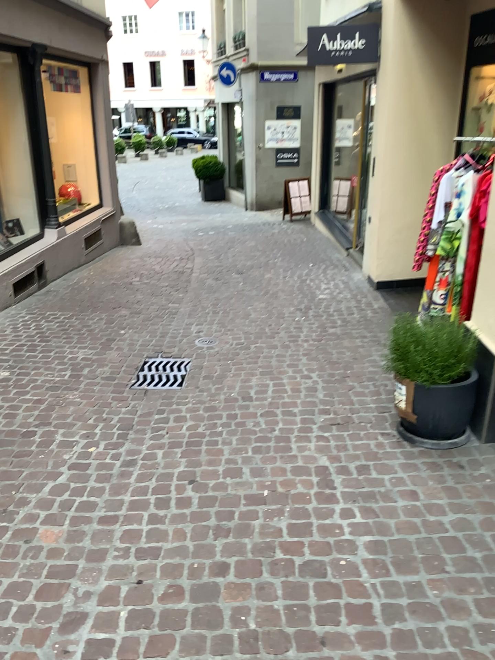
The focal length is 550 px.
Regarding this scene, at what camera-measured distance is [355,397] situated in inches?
142

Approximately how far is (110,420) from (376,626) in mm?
2030

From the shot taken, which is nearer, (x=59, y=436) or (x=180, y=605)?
(x=180, y=605)

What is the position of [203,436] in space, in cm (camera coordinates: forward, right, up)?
(319, -25, -66)

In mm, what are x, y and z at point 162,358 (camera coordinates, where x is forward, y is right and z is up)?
(4402, -675, -286)

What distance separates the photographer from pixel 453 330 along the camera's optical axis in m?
3.01

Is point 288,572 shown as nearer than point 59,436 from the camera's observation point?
Yes

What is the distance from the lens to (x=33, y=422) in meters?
3.30

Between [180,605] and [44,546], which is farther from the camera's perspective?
[44,546]

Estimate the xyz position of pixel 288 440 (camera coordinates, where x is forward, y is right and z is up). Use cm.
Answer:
(310, 24, -67)

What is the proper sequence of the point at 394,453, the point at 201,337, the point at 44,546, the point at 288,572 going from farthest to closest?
the point at 201,337, the point at 394,453, the point at 44,546, the point at 288,572

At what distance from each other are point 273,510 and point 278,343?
2310 millimetres

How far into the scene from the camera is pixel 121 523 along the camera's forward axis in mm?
2414

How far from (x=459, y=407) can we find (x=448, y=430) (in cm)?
14

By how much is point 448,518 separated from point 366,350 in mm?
2122

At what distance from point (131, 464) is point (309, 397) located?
1308 millimetres

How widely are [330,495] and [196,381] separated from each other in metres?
1.65

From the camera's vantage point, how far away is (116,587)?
2047 millimetres

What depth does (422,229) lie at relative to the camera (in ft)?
11.4

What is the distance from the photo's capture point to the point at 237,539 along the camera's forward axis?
2299 millimetres

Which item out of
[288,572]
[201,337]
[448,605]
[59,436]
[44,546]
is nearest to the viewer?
[448,605]

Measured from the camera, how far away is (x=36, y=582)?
6.81 feet

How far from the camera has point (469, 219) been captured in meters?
3.27
